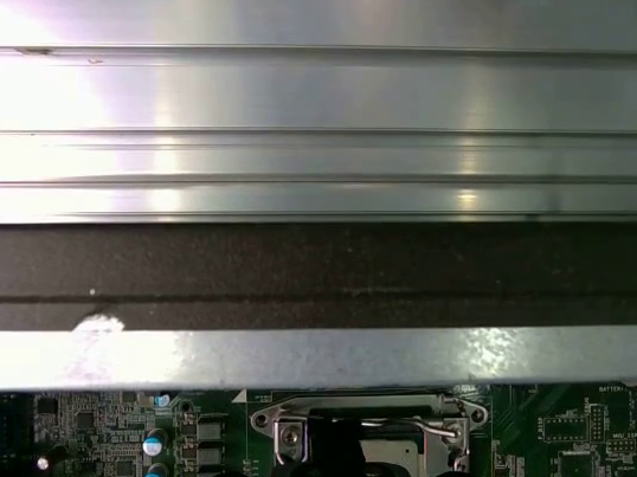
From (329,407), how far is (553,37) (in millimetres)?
207

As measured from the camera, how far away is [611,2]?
236 millimetres

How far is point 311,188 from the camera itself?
0.234 m

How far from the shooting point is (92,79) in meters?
0.222

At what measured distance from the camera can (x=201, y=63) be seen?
0.736ft

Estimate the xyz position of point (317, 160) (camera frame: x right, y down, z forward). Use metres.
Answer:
(0.000, -0.038, 0.232)

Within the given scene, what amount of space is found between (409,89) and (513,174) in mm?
67

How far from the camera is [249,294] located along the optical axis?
0.167ft

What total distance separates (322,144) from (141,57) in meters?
0.095

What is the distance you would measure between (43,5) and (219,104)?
9.3 cm

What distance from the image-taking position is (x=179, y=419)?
19.5 centimetres

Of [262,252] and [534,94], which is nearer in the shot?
[262,252]

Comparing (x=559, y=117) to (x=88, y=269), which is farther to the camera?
(x=559, y=117)

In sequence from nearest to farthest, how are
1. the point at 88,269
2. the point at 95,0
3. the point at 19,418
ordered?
1. the point at 88,269
2. the point at 19,418
3. the point at 95,0

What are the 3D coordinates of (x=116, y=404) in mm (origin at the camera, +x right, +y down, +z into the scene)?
(-86, 71, 193)

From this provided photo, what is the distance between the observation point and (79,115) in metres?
0.222

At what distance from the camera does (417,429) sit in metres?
0.197

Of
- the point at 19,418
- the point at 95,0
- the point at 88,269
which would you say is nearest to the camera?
the point at 88,269

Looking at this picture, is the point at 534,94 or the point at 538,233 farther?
the point at 534,94

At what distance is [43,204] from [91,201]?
2.4 cm

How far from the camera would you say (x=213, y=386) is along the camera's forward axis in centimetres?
5.1

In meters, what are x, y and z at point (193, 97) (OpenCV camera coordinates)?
(-0.060, -0.067, 0.225)

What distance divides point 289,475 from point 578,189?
0.204 metres
